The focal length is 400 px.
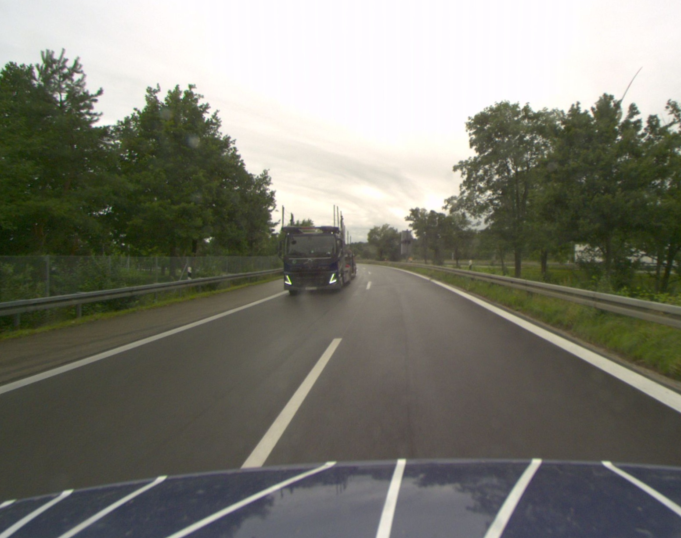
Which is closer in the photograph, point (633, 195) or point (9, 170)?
point (633, 195)

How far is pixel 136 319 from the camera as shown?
43.8 feet

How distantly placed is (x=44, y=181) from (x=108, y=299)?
8085mm

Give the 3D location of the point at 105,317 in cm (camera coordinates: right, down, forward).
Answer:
(-727, 153, 1414)

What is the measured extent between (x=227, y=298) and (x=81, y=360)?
11068 millimetres

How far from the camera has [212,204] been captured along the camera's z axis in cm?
3020

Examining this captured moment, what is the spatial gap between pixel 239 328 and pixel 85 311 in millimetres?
6305

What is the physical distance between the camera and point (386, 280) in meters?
26.7

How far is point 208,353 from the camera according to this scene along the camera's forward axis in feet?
25.9

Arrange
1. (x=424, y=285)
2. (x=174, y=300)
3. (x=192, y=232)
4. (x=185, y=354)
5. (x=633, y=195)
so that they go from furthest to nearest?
(x=192, y=232) → (x=424, y=285) → (x=174, y=300) → (x=633, y=195) → (x=185, y=354)

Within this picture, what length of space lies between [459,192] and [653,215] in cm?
1745

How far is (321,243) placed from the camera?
19.7 metres

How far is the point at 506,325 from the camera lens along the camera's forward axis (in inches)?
350

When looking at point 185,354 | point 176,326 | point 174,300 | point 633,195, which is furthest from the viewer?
point 174,300

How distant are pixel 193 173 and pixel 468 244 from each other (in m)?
43.5

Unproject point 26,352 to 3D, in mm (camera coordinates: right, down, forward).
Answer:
(-6267, 1688, 9352)

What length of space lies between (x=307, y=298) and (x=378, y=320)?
7.06m

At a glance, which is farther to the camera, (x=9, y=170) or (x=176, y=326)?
(x=9, y=170)

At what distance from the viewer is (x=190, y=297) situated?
1963 centimetres

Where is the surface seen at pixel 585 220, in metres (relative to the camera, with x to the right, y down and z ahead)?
(9.12, -1.77, 13.56)

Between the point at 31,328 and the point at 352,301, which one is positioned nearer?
the point at 31,328

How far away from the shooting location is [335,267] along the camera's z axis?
1759cm

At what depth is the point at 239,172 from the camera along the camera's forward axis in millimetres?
32183
